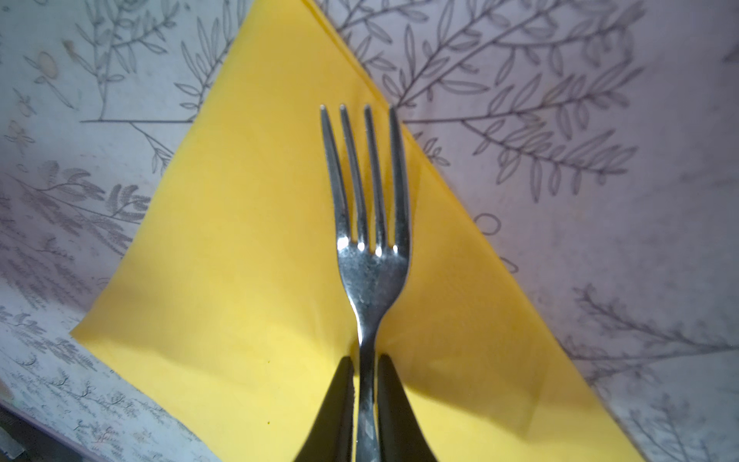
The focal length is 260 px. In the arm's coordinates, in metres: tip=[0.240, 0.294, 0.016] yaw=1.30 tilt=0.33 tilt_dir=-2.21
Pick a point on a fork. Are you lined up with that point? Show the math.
Fork: at (373, 270)
Spot straight below the gripper: (363, 373)
Error right in the picture ≈ 0.004 m
Error up in the picture ≈ 0.041 m
Picture right, in the arm's axes = (cos(yaw), sin(yaw)) = (cos(1.30), sin(1.30)) = (0.267, 0.964)
Picture up, in the arm's axes = (-sin(yaw), cos(yaw)) = (-0.964, 0.267)
Move = error right · picture right + error up · picture up = 0.004 · (0.267, 0.964) + 0.041 · (-0.964, 0.267) = (-0.038, 0.015) m
New position = tip + move = (0.240, 0.294) + (-0.038, 0.015) = (0.202, 0.309) m
Distance to move = √((-0.038)² + 0.015²) = 0.041 m
Lined up (within 0.02 m)? 0.041 ≥ 0.02, so no
